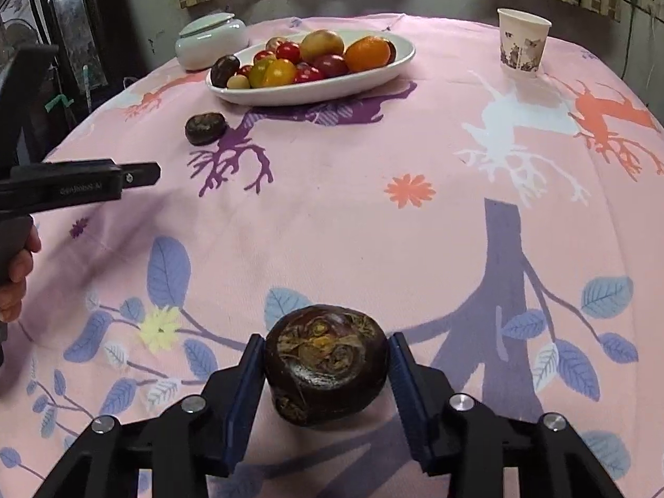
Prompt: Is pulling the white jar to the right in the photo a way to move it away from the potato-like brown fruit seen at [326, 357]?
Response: No.

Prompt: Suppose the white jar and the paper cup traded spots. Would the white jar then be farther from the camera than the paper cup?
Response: No.

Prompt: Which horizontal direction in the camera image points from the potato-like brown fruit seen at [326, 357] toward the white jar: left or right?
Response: Left.

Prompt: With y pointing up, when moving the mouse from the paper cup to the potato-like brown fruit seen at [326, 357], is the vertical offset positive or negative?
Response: Negative.

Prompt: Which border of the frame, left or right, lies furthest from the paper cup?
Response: Left.

